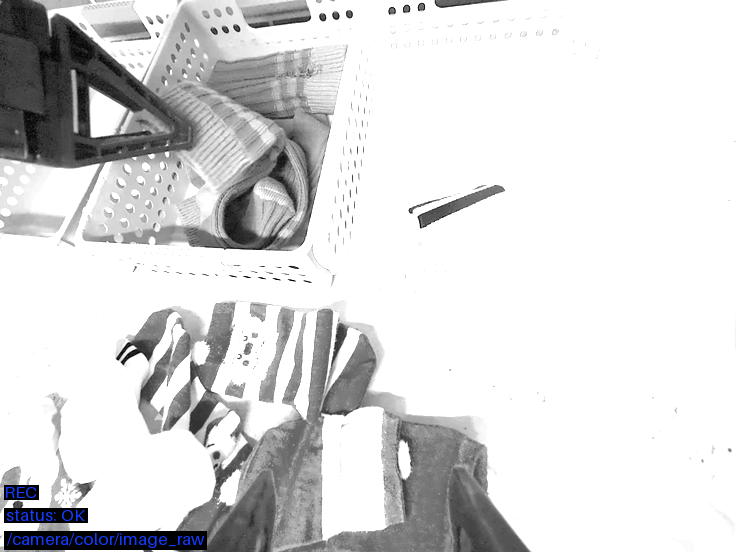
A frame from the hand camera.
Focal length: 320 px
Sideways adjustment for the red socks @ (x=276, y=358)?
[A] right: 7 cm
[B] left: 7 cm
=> [B] left: 7 cm
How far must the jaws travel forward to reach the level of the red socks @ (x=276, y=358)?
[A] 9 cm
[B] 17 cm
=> [B] 17 cm
